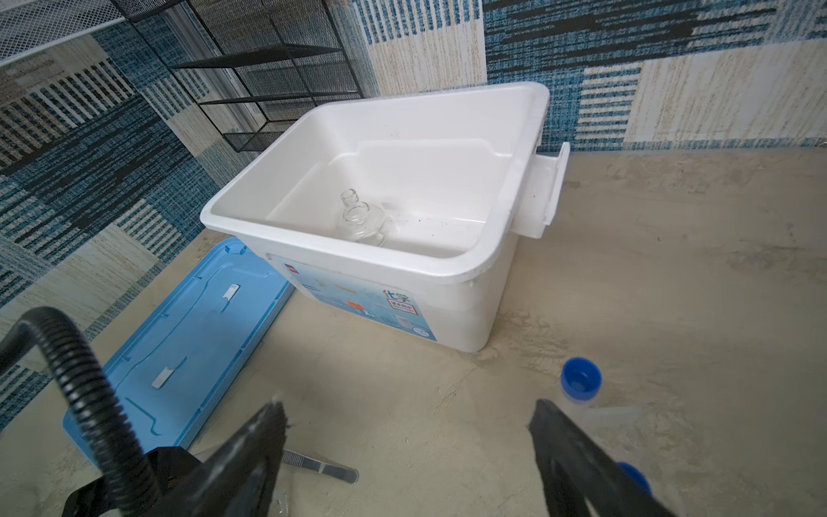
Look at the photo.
Query: Looking down from my wrist, is the bin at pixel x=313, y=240 off to my left? (yes/no)
Result: Yes
Query: I need the distance between the fingertips and the blue-capped tube. Reply in plain English.
Result: The blue-capped tube is located 9.3 centimetres from the end effector's fingertips.
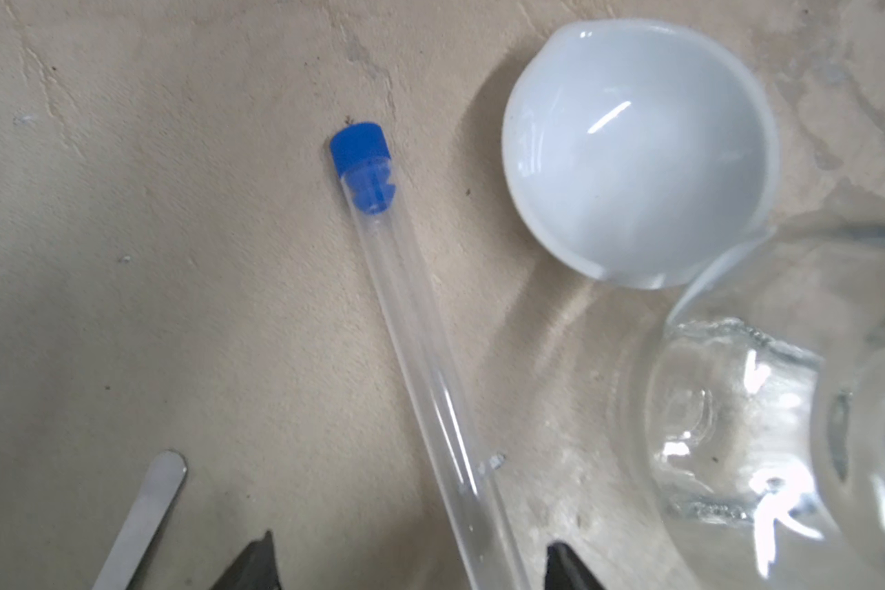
Query: Looking down from my wrist, is the small white bowl at pixel x=636, y=150 off to my left? (yes/no)
Result: No
